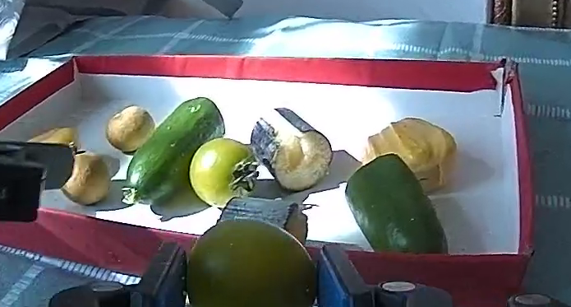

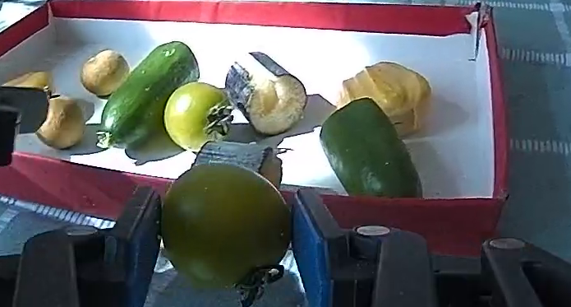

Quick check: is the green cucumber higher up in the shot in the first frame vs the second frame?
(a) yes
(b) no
b
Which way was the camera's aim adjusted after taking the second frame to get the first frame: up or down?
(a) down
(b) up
b
